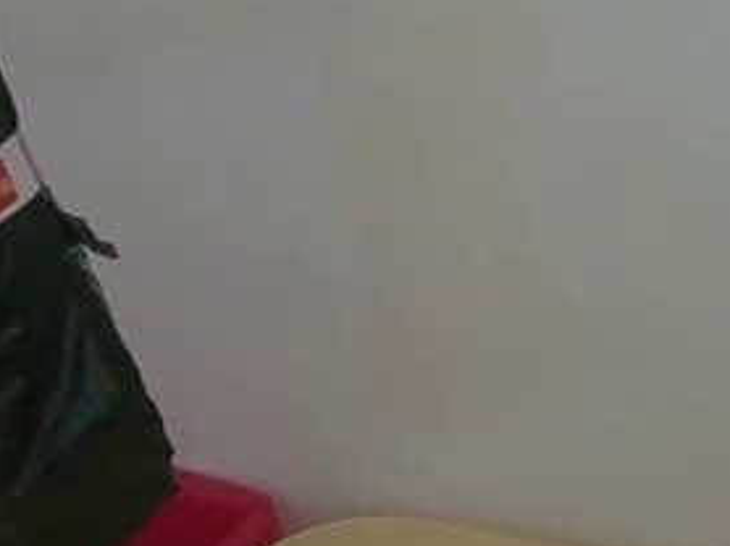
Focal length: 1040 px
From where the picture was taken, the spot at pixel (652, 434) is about 0.344 m away.
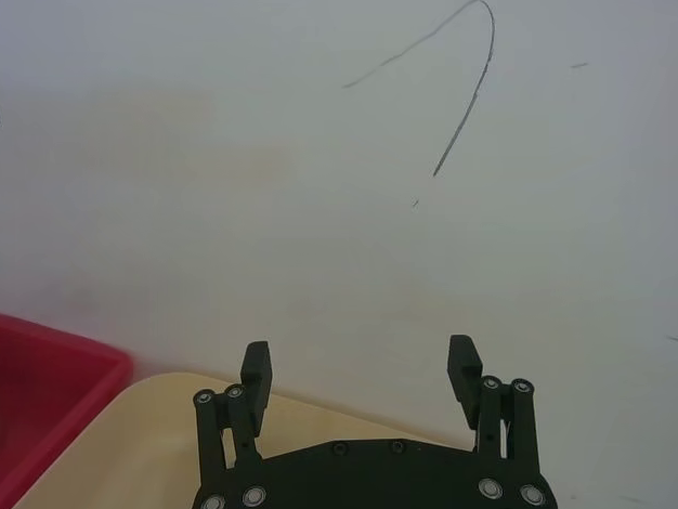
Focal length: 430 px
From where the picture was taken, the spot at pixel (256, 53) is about 0.283 m away.
